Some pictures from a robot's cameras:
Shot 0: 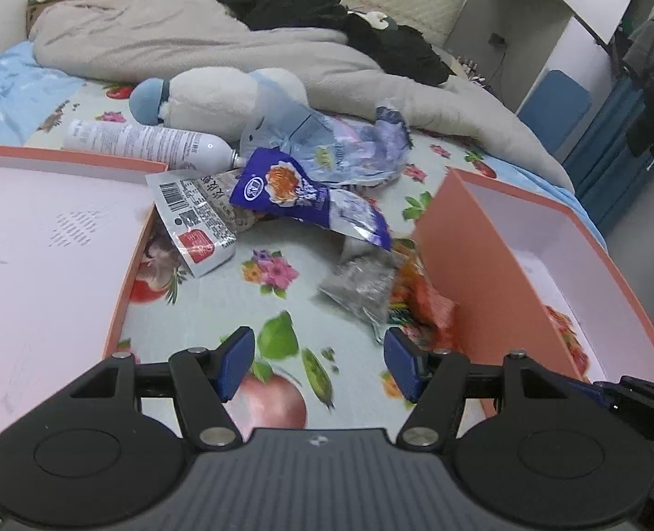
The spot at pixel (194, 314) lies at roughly 0.283 m from the camera.
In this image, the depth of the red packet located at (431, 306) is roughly 0.335 m.
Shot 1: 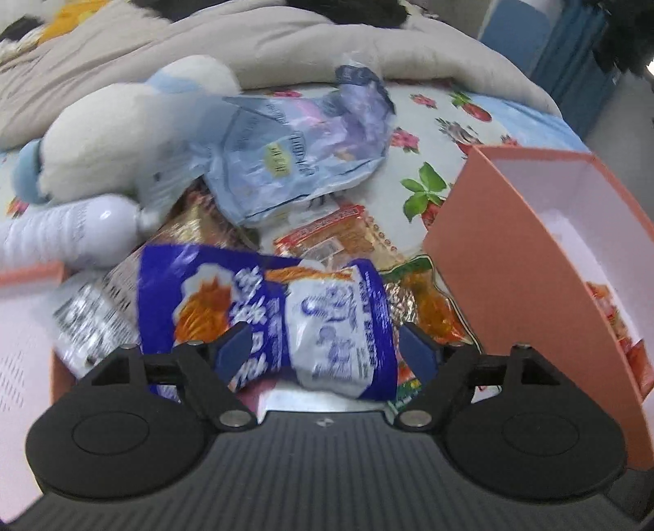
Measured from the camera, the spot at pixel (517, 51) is 1.107 m away.
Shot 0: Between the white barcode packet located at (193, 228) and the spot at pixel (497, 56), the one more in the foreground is the white barcode packet located at (193, 228).
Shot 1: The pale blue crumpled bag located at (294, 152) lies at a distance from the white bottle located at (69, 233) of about 0.224 m.
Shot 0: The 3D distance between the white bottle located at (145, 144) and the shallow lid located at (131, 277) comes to 0.168 m.
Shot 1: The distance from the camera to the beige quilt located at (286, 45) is 0.374 m.
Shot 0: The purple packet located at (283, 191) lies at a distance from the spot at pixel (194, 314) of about 0.163 m.
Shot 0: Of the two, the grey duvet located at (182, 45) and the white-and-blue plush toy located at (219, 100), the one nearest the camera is the white-and-blue plush toy.
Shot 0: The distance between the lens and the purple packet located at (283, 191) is 0.362 m.
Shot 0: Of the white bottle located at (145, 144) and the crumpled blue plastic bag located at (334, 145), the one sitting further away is the crumpled blue plastic bag.
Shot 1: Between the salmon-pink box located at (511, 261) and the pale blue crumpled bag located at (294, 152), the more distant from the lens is the pale blue crumpled bag.
